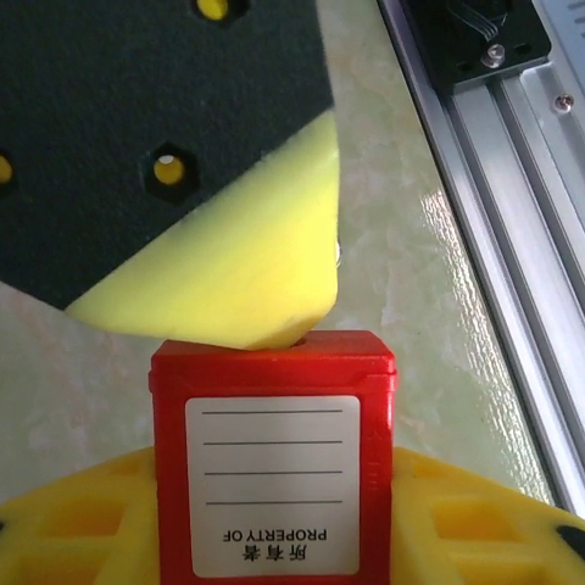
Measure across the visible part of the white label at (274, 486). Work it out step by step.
True span ≈ 2.6 cm
Edges: (189, 488), (358, 485)
Apparent span = √((358 − 189)² + (488 − 485)²) = 169 px
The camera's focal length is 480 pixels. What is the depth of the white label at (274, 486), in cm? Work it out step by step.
Depth = focal length × true span / apparent span = 480 × 2.6 / 169 = 7.4 cm
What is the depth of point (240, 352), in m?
0.073
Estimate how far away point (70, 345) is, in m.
0.301
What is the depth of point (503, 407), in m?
0.255
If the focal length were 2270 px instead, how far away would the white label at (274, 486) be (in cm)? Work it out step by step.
Depth = focal length × true span / apparent span = 2270 × 2.6 / 169 = 34.9 cm
